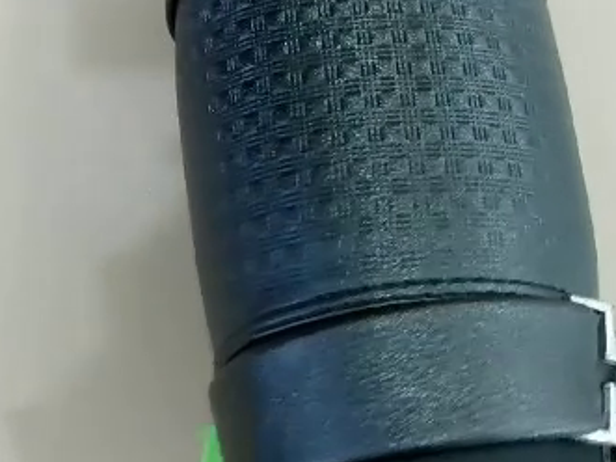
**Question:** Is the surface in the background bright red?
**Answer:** No, the background surface is a pale beige or off-white.

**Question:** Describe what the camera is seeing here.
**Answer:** A dark, leather-like item with an embossed woven pattern fills most of the view, with a smooth band across it and a silver buckle at the right edge. It rests on a plain, pale surface. A small patch of bright green shows near the bottom.

**Question:** How far is the black shoe at (376, 189) from the spot at (86, 103), in millimetres? Tell me briefly.
**Answer:** ~94 mm

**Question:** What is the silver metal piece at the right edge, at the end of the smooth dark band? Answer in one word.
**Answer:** Buckle

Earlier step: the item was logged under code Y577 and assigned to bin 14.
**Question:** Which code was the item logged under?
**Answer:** Code Y577

**Question:** For this image, determine the depth of the black shoe at (376, 189). [millimetres] Answer in a sentence.
**Answer:** The black shoe at (376, 189) sits about 92 mm away.

